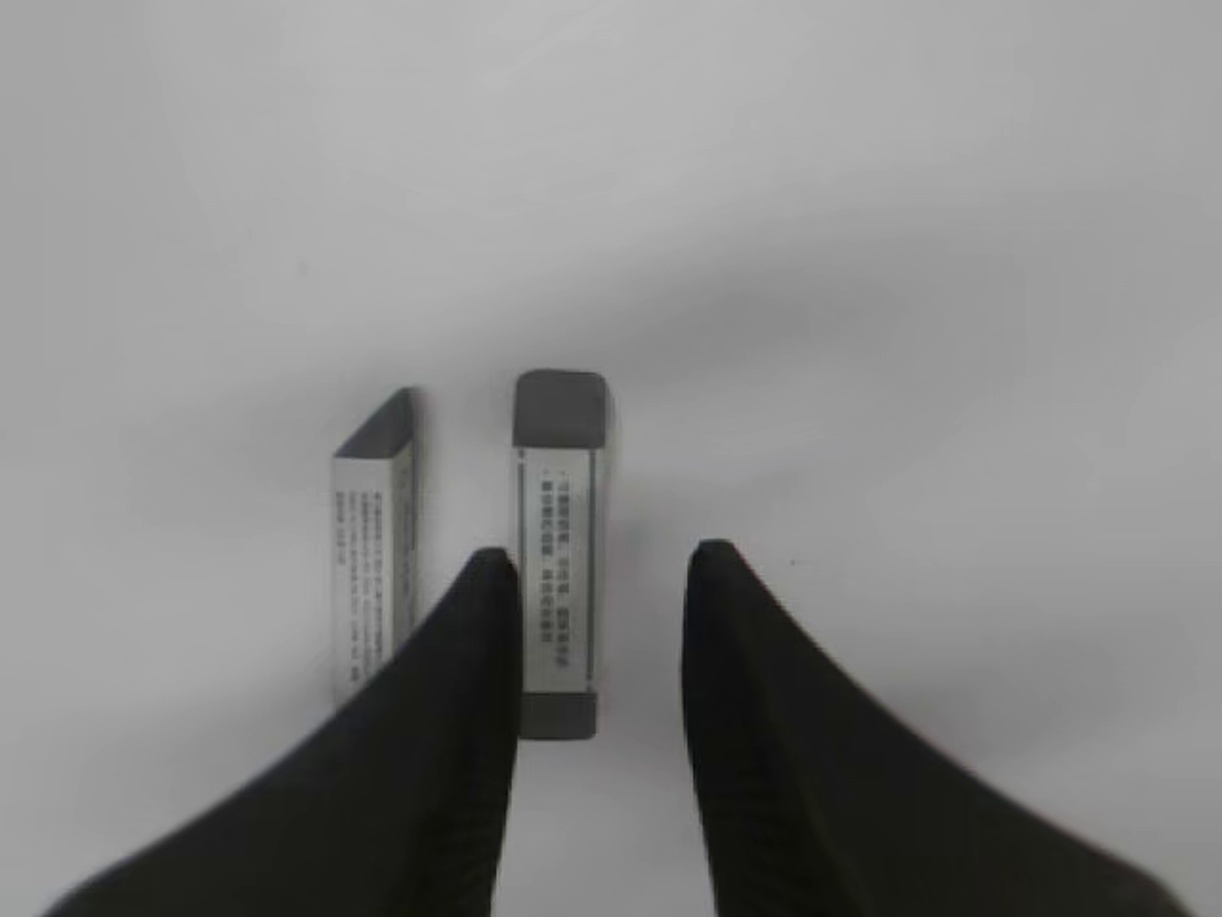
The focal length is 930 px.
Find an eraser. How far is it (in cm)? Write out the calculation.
Pixel: (558, 402)
Endpoints: (561, 371), (561, 738)
Size in the image = 738 - 371 = 367 px
Physical size ≈ 6.5 cm
Distance from the camera = focal length · physical size / size in the image = 930 · 6.5 / 367 = 16.5 cm
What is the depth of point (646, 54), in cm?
14.8
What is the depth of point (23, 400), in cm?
16.2
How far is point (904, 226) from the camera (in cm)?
15.5
